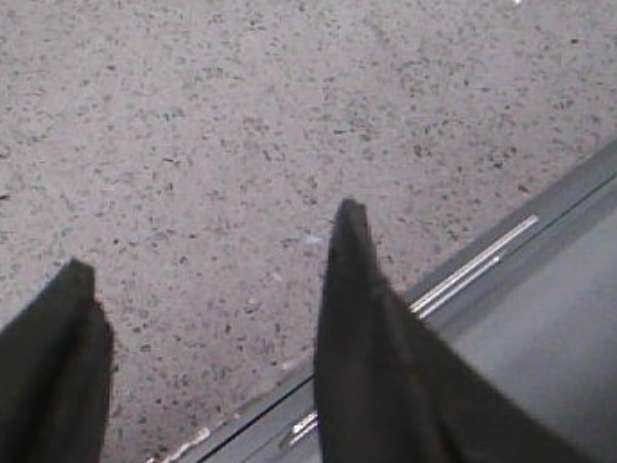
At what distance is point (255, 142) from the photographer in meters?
0.31

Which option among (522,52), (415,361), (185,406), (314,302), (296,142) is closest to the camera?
(415,361)

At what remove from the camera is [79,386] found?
0.10 m

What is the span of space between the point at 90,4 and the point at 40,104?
48mm

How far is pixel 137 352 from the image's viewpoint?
10.61 inches

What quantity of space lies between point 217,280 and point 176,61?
0.09 meters

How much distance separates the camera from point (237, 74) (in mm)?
317

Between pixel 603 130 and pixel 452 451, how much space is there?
0.28 meters

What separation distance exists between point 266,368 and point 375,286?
169mm

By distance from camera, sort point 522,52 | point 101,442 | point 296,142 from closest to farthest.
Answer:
point 101,442
point 296,142
point 522,52

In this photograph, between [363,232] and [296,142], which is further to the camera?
[296,142]

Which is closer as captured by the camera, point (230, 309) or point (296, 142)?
point (230, 309)

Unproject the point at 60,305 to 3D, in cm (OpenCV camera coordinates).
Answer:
(-3.0, 0.9, 10.5)

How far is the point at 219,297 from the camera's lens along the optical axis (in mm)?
282

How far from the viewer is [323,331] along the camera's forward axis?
132 millimetres

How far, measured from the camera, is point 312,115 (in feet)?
1.03

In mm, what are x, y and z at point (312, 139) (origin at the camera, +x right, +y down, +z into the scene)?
(2, -33, 311)

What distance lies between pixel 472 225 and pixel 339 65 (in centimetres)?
7.6

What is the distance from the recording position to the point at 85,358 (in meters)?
0.11

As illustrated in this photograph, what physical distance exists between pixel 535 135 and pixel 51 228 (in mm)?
176

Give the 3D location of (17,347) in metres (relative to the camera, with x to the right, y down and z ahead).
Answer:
(-0.031, 0.012, 0.094)

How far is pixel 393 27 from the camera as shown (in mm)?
339

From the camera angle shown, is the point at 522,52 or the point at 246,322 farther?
the point at 522,52
